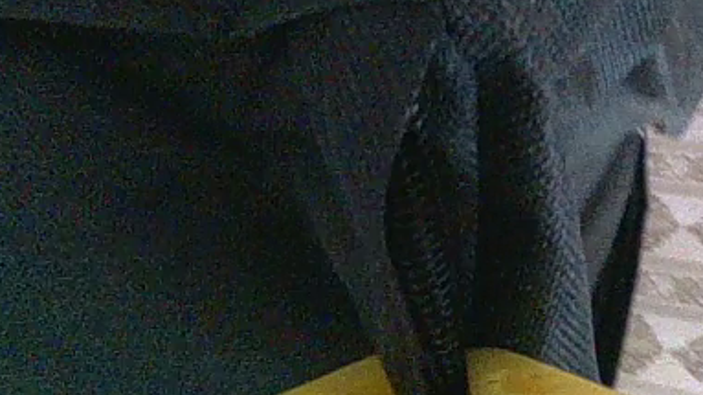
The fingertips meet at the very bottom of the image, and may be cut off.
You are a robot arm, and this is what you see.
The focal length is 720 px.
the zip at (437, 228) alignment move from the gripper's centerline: 0.1 cm left, then 2.7 cm up
